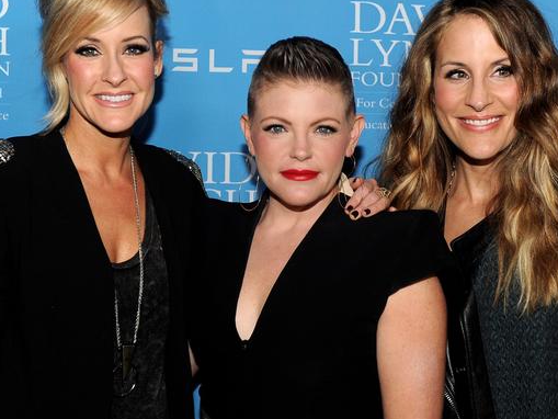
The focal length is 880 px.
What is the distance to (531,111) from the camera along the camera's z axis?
2.32 metres

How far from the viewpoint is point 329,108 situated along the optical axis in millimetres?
2084

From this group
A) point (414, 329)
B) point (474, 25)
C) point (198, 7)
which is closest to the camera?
point (414, 329)

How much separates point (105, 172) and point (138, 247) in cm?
24

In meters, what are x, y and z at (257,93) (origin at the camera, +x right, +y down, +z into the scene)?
(-0.05, -0.28, 2.14)

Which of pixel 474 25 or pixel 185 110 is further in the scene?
pixel 185 110

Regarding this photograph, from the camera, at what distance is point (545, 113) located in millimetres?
2327

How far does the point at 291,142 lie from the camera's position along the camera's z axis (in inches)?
81.8

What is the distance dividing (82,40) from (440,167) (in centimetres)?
107

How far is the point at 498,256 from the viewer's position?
7.38 ft

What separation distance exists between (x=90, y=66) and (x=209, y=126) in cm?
71

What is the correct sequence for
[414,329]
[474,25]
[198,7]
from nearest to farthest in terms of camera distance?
[414,329]
[474,25]
[198,7]

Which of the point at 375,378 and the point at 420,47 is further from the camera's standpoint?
the point at 420,47

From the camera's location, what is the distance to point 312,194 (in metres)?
2.10

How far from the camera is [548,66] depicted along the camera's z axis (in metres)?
2.32

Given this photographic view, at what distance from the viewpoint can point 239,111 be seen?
2987mm

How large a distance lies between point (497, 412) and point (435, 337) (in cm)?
38

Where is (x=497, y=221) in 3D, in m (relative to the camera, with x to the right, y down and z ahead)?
(0.57, 0.03, 2.30)

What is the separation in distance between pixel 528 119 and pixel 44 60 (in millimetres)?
1300

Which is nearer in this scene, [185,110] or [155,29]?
[155,29]

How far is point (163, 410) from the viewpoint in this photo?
238 centimetres

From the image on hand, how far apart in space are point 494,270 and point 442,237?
189 millimetres

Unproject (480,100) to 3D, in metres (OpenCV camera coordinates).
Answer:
(0.52, -0.28, 2.27)
